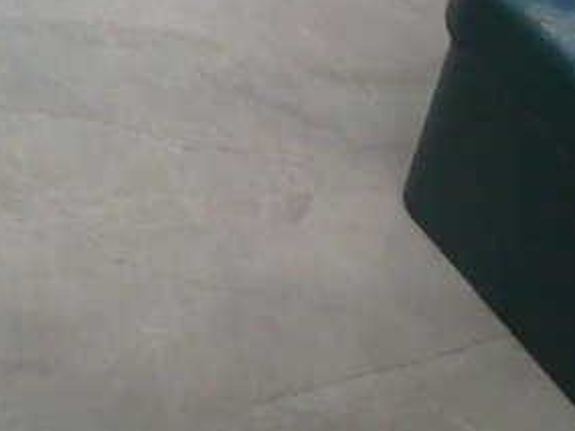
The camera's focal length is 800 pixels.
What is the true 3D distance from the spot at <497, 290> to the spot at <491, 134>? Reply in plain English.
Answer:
The distance separating the spot at <497, 290> and the spot at <491, 134> is roughly 42 mm.
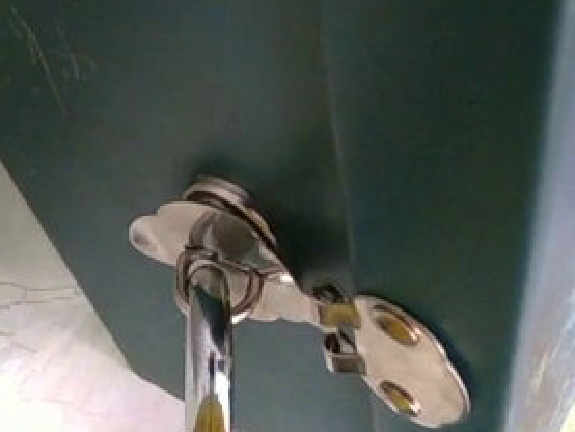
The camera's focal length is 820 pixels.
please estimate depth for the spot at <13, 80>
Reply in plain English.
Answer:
The estimated depth of the spot at <13, 80> from the camera is 90 mm.
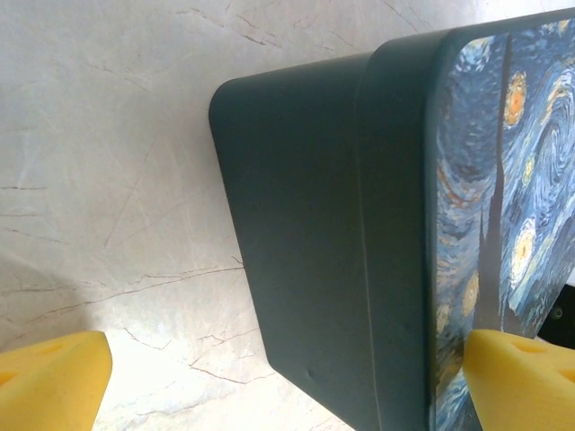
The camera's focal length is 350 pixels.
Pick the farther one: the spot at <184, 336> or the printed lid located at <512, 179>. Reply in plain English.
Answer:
Between the spot at <184, 336> and the printed lid located at <512, 179>, the one lying at greater depth is the spot at <184, 336>.
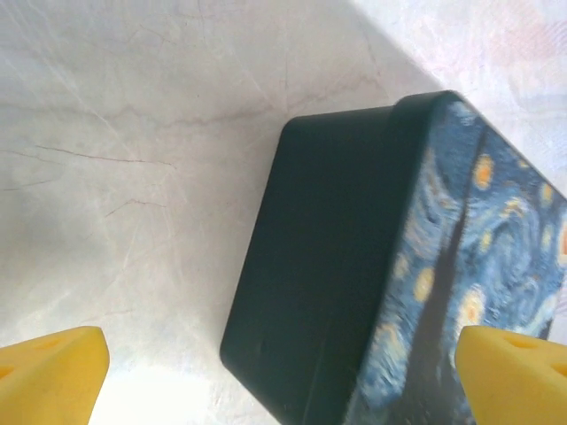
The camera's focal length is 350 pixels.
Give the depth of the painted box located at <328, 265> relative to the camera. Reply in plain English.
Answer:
Seen from the camera, the painted box located at <328, 265> lies at a depth of 117 mm.
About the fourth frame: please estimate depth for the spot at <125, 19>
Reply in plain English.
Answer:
The spot at <125, 19> appears at a camera distance of 116 mm.
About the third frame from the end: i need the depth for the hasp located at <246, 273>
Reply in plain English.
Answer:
The hasp located at <246, 273> lies at roughly 88 mm from the camera.
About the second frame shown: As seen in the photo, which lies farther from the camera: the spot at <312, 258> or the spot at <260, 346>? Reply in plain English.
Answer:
Of the spot at <312, 258> and the spot at <260, 346>, the one with the larger depth is the spot at <260, 346>.
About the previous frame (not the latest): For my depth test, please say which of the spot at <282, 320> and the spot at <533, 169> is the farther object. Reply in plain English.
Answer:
Comparing the spot at <533, 169> and the spot at <282, 320>, the more distant object is the spot at <282, 320>.
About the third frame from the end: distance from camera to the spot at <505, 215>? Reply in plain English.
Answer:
Relative to the camera, the spot at <505, 215> sits at a depth of 65 mm.
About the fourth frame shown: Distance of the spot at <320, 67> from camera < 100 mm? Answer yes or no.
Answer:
No
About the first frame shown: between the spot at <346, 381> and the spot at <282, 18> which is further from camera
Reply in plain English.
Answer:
When the spot at <346, 381> and the spot at <282, 18> are compared by camera distance, the farther is the spot at <282, 18>.
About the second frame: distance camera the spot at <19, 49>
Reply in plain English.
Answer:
From the lens, the spot at <19, 49> is about 83 mm away.
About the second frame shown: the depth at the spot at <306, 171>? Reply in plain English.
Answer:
Relative to the camera, the spot at <306, 171> sits at a depth of 74 mm.
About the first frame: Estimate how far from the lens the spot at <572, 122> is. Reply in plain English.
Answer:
The range from the camera to the spot at <572, 122> is 136 mm.
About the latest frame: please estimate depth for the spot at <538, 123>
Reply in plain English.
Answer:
In camera coordinates, the spot at <538, 123> has a depth of 344 mm.
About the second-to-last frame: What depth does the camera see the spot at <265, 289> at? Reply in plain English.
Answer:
The range from the camera to the spot at <265, 289> is 128 mm.
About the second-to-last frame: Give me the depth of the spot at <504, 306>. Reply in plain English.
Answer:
The z-distance from the camera to the spot at <504, 306> is 114 mm.
